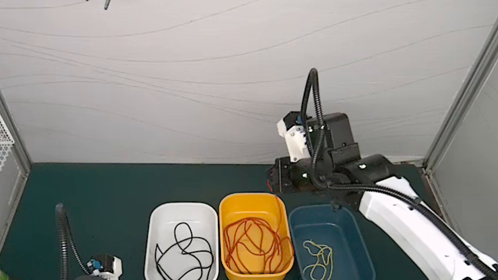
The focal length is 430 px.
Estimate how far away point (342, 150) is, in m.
0.661
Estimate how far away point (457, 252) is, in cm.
51.5
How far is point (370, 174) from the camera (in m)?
0.613
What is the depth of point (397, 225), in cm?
55.7
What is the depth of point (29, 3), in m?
0.907
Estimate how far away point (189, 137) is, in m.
1.154
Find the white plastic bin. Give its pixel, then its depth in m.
(182, 254), 1.020 m
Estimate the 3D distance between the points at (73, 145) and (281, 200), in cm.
61.0
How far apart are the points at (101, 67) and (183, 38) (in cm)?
21.8
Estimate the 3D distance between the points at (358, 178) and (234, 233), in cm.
48.4
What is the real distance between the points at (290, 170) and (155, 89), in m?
0.483
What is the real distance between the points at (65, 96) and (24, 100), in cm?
10.8
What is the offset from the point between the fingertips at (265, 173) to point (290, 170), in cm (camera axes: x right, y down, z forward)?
3.0, 0.1, -10.7
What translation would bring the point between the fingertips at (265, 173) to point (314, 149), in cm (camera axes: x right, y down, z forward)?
5.5, -2.6, -18.6
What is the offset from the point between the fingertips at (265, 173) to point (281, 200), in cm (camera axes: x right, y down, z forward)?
6.5, 5.3, 20.4
